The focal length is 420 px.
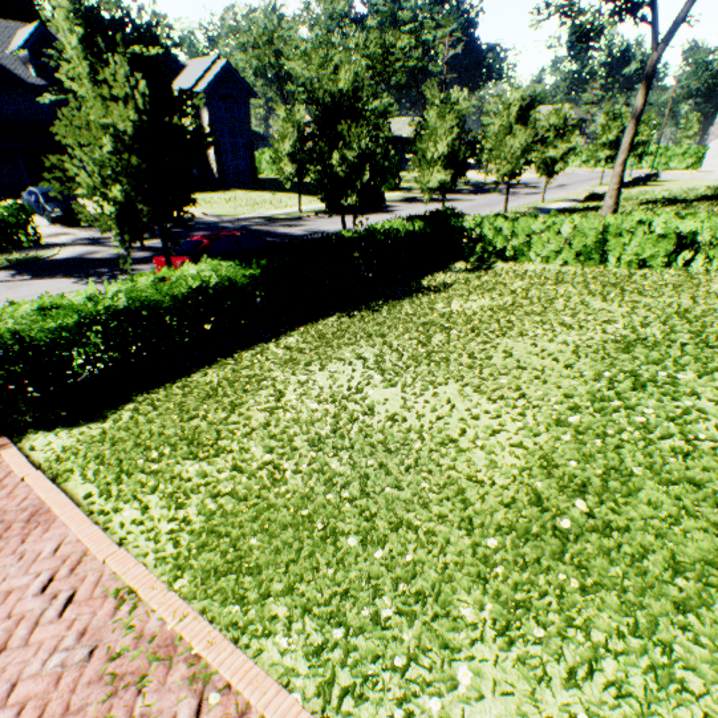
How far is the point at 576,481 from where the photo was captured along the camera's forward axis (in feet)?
13.5

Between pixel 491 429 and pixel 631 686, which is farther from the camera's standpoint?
pixel 491 429

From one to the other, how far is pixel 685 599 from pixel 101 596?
183 inches

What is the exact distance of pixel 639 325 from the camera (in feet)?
26.2

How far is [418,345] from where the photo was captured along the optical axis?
337 inches

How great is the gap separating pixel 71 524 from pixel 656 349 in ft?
25.6

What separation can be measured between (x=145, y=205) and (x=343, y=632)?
10344 mm

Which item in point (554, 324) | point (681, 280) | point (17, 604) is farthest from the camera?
point (681, 280)

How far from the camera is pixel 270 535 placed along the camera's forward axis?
424 cm

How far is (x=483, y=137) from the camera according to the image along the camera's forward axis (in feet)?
147

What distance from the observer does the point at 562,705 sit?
8.62 feet

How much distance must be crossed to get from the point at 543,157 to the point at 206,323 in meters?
30.6

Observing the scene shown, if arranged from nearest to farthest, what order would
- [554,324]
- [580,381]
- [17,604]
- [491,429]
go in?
1. [17,604]
2. [491,429]
3. [580,381]
4. [554,324]

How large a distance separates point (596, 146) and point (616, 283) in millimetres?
40098

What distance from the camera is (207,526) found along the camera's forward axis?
4428 millimetres

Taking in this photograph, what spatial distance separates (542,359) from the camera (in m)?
7.08

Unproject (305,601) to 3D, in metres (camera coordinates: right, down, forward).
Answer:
(-0.44, 2.03, 3.51)

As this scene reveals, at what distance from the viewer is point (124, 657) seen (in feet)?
10.7

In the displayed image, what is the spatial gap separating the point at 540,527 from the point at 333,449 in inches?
106

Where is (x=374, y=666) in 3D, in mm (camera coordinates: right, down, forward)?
(115, 2208, 2996)

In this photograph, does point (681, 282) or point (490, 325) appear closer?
point (490, 325)

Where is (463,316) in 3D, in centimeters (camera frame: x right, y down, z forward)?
(246, -99, 993)

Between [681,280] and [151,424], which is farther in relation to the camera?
[681,280]
